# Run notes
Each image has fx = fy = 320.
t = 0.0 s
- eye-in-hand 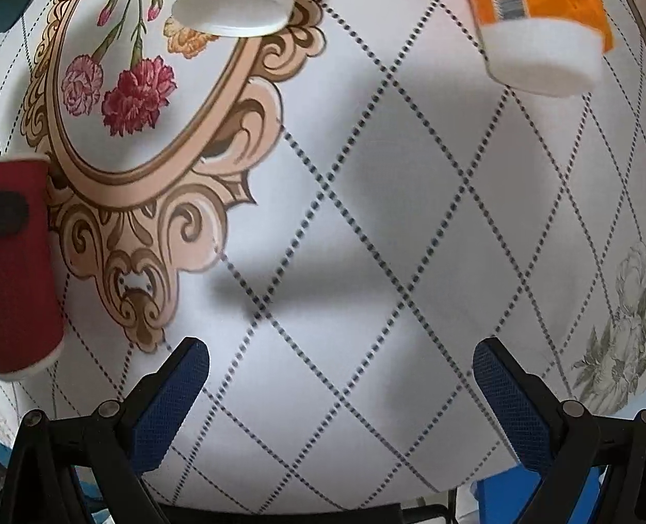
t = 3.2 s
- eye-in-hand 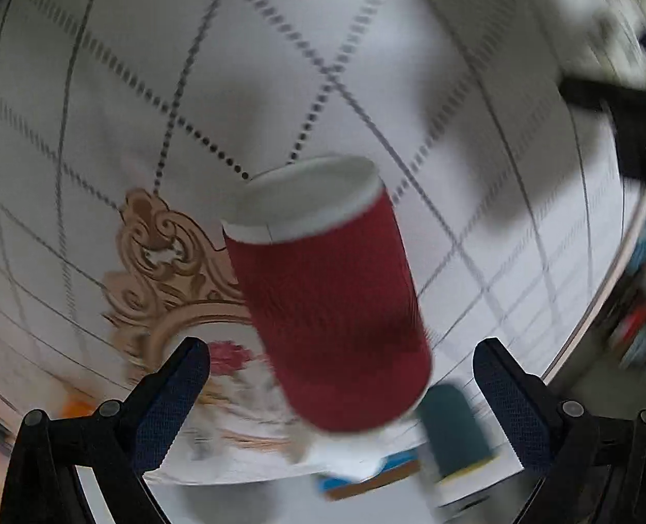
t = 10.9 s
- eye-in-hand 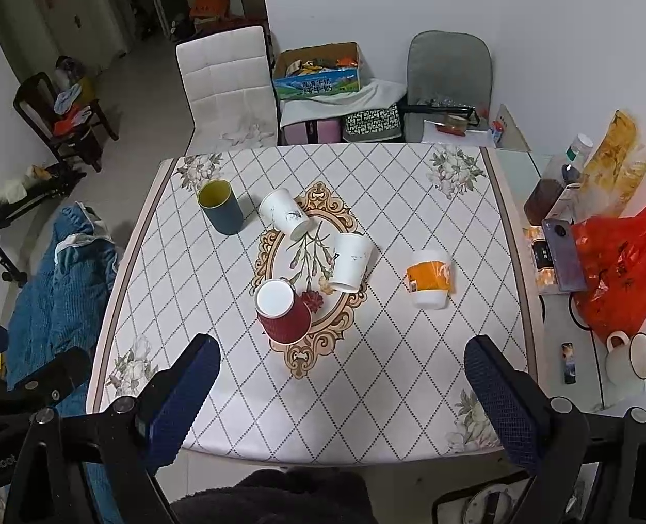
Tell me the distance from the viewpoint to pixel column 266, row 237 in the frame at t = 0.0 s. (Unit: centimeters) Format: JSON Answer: {"answer_cm": 13.8}
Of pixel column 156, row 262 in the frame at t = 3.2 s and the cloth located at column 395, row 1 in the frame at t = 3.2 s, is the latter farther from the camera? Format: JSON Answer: {"answer": false}
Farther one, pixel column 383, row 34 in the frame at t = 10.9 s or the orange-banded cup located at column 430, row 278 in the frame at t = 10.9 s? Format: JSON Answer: {"answer": "pixel column 383, row 34 in the frame at t = 10.9 s"}
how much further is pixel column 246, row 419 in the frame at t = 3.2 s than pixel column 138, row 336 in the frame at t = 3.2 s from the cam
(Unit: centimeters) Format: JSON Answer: {"answer_cm": 6.3}
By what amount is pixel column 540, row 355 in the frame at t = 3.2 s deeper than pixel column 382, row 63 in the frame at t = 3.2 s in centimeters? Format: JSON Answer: {"answer_cm": 14.7}
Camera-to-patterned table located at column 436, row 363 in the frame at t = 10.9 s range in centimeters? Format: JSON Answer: {"answer_cm": 50.2}
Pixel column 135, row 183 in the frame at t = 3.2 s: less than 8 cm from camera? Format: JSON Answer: {"answer": false}
